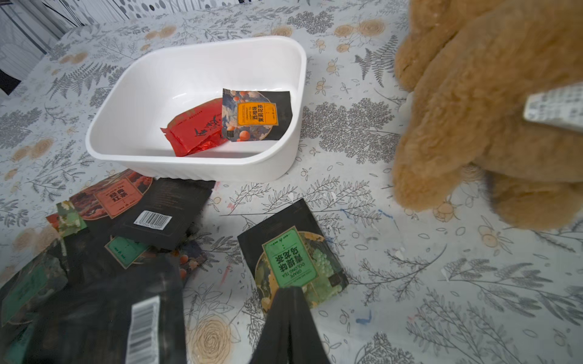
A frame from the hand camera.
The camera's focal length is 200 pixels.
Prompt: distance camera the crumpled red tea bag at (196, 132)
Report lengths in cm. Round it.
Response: 25 centimetres

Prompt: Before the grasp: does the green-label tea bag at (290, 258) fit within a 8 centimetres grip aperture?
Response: yes

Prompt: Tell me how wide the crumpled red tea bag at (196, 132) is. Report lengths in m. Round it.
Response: 0.07 metres

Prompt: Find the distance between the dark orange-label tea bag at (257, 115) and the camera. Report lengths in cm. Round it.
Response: 26 centimetres

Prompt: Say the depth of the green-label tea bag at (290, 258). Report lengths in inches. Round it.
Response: 8 inches

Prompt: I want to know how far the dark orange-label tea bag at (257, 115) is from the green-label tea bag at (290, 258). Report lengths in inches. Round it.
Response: 6 inches

